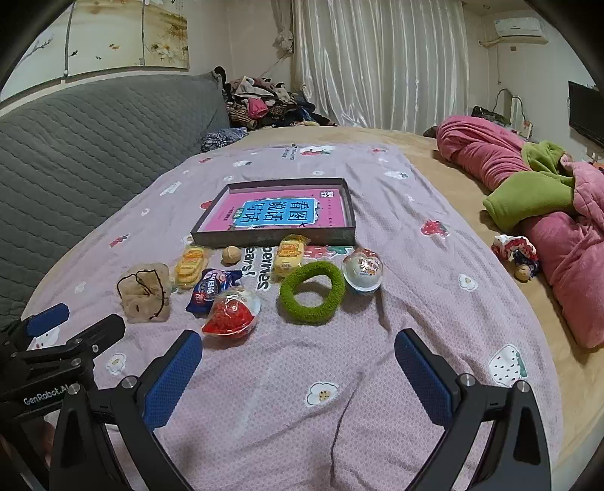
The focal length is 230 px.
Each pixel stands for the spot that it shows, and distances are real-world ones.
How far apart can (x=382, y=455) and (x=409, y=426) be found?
0.125ft

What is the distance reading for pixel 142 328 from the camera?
0.26 m

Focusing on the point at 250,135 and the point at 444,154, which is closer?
the point at 444,154

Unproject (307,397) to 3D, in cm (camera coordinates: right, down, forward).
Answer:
(0.8, 12.6, 19.4)

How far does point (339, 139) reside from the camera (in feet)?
3.59

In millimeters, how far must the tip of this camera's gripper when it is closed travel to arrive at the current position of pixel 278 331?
136

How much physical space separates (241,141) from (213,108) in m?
0.44

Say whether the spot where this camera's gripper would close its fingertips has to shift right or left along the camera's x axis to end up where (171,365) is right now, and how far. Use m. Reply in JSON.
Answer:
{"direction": "left", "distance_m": 0.052}

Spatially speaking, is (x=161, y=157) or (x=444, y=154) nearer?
(x=444, y=154)

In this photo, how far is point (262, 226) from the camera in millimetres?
449

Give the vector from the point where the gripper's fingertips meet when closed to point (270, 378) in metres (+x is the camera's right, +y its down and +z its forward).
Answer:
(-0.030, 0.076, 0.079)

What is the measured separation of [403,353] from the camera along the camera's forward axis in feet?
0.32

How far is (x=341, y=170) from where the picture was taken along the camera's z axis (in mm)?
642

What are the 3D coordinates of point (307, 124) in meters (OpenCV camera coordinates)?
(0.064, -1.228, 1.783)

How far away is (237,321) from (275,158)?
0.71 metres

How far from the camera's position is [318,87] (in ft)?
6.57

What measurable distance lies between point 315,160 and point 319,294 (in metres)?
0.58

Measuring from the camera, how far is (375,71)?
181.4cm

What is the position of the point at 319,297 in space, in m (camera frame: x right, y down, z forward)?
(0.024, 0.042, 0.290)

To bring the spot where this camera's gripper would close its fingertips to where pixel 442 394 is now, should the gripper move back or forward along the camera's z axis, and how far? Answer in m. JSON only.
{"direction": "back", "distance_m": 0.069}

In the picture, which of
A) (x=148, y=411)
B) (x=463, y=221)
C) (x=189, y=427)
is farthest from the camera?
(x=463, y=221)

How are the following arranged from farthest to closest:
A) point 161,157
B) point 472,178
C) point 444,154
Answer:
point 161,157, point 444,154, point 472,178

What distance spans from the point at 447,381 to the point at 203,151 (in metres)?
1.52

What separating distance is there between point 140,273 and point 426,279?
0.41 meters

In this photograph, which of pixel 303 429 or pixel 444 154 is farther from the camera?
pixel 444 154

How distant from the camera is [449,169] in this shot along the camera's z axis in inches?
28.51

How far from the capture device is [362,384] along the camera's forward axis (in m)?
0.20
